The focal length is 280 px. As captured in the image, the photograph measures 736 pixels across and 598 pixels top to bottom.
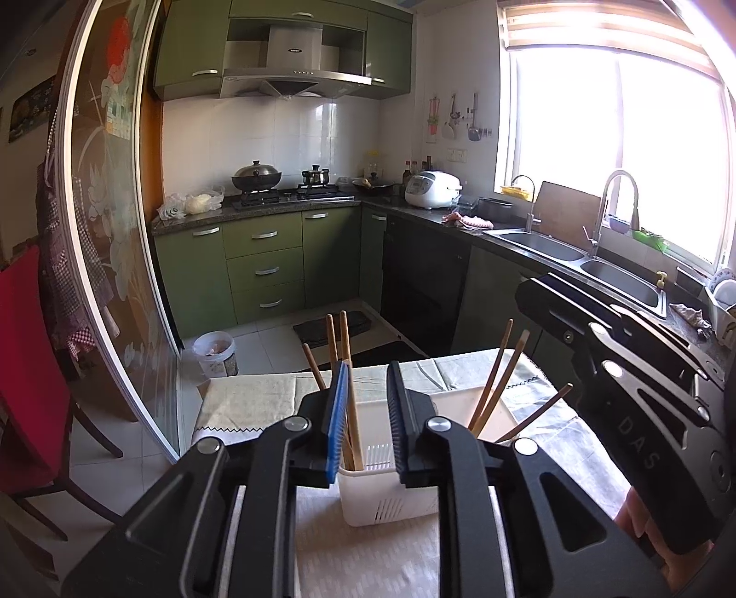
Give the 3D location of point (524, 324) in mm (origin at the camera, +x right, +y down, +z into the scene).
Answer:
(579, 83, 915)

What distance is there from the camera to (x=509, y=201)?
4.568 feet

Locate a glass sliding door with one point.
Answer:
[115,229]

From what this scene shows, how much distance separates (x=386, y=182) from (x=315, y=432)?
2.046 metres

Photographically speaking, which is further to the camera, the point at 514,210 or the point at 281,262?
the point at 281,262

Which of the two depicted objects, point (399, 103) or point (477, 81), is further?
point (399, 103)

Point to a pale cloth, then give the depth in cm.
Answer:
(248, 400), 39.3 cm

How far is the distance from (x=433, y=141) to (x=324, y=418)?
2069mm

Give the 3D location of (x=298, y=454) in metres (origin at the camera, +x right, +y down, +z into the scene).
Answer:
(-0.019, 0.042, 0.069)

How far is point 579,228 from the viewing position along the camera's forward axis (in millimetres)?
1005

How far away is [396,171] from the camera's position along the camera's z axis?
2006mm

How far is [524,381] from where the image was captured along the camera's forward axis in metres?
0.441

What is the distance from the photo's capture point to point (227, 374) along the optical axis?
4.293ft

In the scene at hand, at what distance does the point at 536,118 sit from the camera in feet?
3.776

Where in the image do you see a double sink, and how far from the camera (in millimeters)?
[579, 262], 845 millimeters

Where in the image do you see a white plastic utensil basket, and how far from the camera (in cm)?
[386,501], 19.4 cm

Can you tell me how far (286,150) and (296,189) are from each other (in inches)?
13.56

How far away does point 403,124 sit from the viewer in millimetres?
1859

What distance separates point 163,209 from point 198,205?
23.6cm

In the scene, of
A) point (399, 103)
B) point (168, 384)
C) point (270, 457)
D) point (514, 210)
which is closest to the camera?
point (270, 457)

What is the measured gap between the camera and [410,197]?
151.6 centimetres
